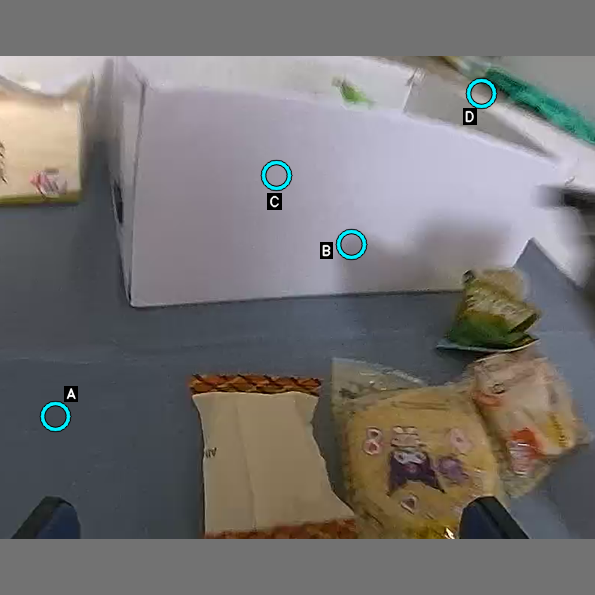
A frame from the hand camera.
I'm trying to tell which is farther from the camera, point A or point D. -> point D
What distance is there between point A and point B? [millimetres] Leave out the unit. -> 178
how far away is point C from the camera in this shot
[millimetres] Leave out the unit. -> 211
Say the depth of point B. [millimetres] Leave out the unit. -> 261
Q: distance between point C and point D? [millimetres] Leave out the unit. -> 419
